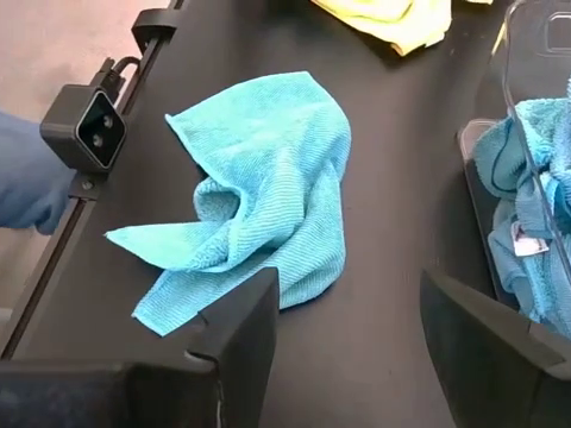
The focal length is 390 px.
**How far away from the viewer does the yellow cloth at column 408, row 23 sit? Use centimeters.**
Depth: 37.2 centimeters.

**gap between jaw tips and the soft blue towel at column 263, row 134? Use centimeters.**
17.8 centimeters away.

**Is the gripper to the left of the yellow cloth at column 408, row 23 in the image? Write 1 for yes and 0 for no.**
1

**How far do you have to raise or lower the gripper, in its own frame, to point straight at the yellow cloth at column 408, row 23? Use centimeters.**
The yellow cloth at column 408, row 23 is 10.1 centimeters up.

